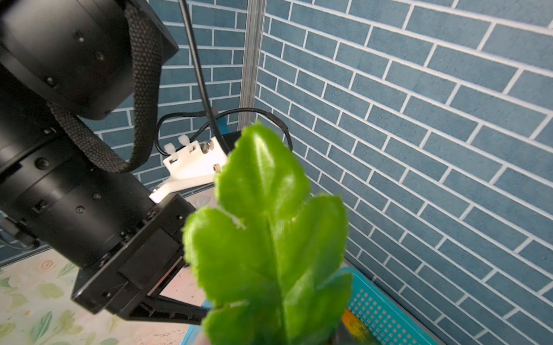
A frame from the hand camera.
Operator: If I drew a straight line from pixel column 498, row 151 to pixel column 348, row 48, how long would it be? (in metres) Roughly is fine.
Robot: 0.33 metres
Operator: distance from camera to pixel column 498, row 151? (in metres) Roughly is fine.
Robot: 0.40 metres
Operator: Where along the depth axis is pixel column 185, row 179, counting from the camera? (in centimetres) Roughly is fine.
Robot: 17 centimetres
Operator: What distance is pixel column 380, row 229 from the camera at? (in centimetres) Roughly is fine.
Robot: 58 centimetres
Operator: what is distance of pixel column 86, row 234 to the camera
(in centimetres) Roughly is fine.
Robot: 13 centimetres
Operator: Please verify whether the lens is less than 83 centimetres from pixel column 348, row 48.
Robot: Yes
